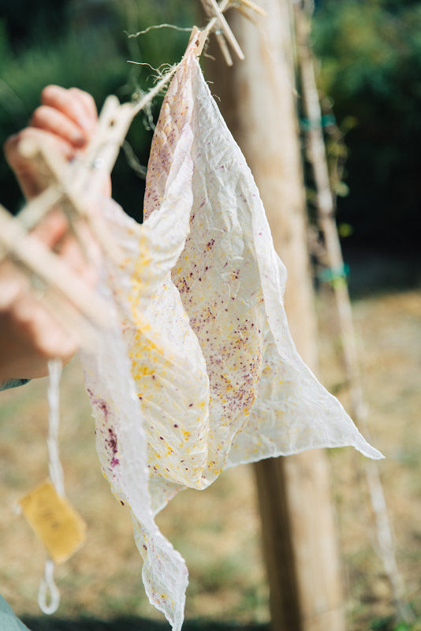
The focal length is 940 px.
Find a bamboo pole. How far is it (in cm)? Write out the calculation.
Pixel: (341, 300)
Endpoints: (294, 6), (398, 617)
Size in pixels = √((398 - 294)² + (617 - 6)²) = 620 px
True size ≈ 88.4 cm
Depth = focal length × true size / size in pixels = 940 × 88.4 / 620 = 134.0 cm
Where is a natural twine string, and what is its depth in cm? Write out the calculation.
Pixel: (57, 479)
Endpoints: (50, 614), (57, 361)
Size in pixels = √((57 - 50)² + (614 - 361)²) = 253 px
True size ≈ 21.5 cm
Depth = focal length × true size / size in pixels = 940 × 21.5 / 253 = 79.9 cm
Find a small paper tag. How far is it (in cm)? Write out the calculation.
Pixel: (54, 521)
Endpoints: (33, 489), (73, 552)
Size in pixels = √((73 - 33)² + (552 - 489)²) = 75 px
True size ≈ 6.6 cm
Depth = focal length × true size / size in pixels = 940 × 6.6 / 75 = 82.7 cm
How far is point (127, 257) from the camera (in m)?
0.646
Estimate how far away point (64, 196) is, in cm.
57.0
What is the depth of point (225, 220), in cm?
76.4
